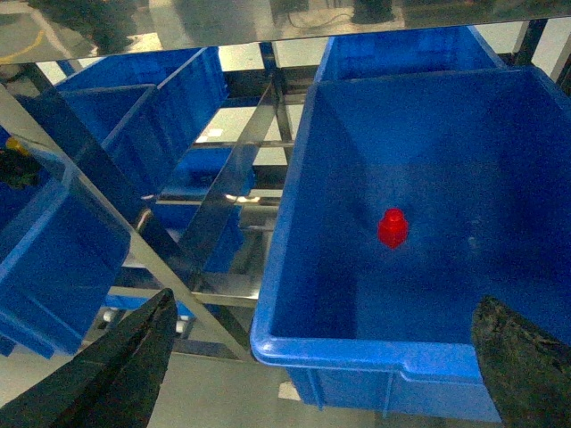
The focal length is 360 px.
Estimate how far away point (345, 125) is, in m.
0.637
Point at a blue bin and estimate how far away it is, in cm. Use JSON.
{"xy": [451, 48], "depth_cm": 88.4}
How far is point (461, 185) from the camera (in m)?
0.614
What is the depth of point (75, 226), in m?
0.477
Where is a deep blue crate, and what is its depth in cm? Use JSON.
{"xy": [62, 251], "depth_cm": 46.0}
